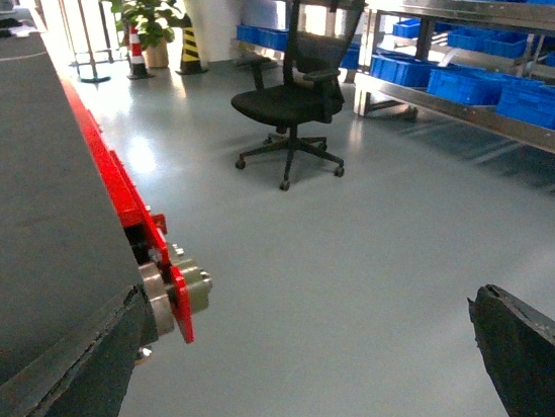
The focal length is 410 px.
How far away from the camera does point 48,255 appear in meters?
0.459

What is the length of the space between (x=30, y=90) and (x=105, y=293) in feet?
2.822

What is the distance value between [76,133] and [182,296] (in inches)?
20.65

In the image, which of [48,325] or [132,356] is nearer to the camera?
[132,356]

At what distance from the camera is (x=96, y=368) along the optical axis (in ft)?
0.250

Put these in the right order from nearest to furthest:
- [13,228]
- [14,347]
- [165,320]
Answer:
[14,347] < [165,320] < [13,228]

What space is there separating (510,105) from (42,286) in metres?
2.503

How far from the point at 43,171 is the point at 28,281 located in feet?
0.941

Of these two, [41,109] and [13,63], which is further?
[13,63]

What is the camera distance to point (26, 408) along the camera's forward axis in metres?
0.062

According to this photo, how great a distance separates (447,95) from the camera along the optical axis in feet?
8.203

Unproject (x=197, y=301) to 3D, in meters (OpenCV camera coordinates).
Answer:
(-0.092, 0.106, 0.464)

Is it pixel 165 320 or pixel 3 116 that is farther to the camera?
pixel 3 116

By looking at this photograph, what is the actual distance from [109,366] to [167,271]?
16.34 inches

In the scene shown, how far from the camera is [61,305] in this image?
0.398m

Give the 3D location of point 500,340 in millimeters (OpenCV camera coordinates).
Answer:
(49, 29, 90)

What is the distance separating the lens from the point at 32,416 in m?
0.061

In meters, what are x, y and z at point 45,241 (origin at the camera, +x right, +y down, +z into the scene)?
(-0.278, 0.040, 0.481)

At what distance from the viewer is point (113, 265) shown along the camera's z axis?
0.450 m

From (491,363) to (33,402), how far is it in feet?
0.304

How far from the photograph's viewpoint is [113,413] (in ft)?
0.284

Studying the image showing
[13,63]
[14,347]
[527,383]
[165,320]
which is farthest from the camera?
[13,63]

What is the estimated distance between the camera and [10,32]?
1.750m
